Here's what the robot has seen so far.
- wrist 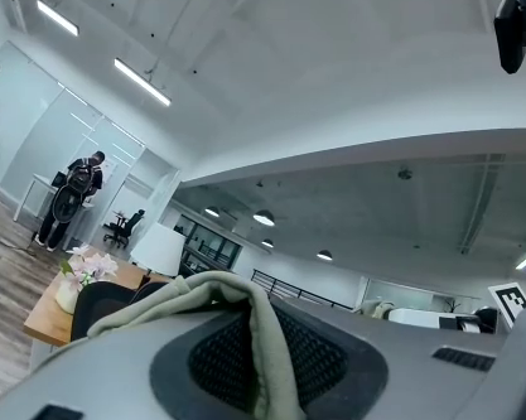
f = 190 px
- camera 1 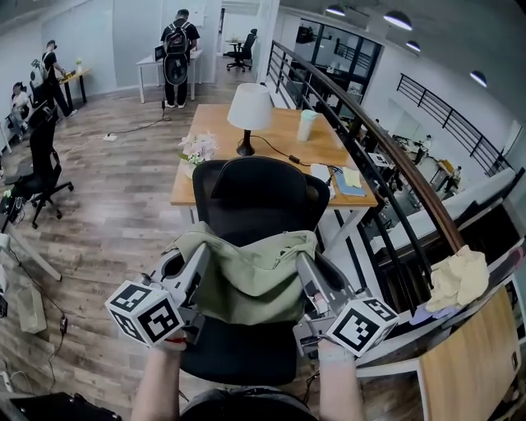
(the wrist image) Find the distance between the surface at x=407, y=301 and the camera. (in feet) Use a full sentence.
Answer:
The distance between the lens and the surface at x=407, y=301 is 17 feet.
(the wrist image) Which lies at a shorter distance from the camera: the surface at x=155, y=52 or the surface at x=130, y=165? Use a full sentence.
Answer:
In the comparison between the surface at x=155, y=52 and the surface at x=130, y=165, the closer to the camera is the surface at x=155, y=52.
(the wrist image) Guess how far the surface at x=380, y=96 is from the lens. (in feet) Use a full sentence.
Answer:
Measured from the camera, the surface at x=380, y=96 is 4 feet away.
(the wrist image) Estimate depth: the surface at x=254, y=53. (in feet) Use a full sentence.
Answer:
The z-distance from the camera to the surface at x=254, y=53 is 8 feet.
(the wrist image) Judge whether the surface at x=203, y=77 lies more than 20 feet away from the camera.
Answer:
no
